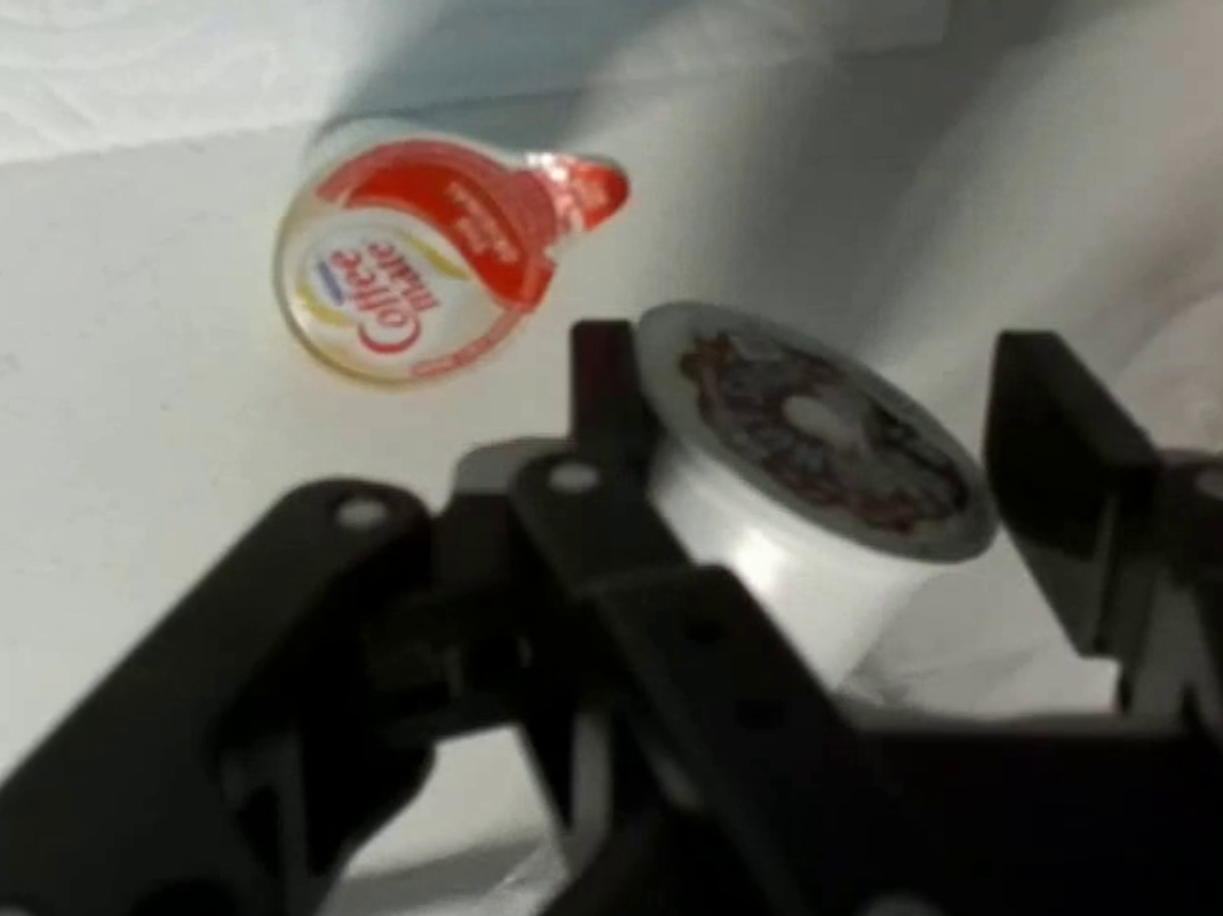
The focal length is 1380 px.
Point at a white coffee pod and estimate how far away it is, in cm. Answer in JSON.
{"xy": [834, 450], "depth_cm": 16.0}
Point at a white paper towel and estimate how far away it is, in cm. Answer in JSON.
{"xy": [136, 36], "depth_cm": 18.3}
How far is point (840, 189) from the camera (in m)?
0.208
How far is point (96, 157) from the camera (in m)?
0.189
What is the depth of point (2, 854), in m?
0.081
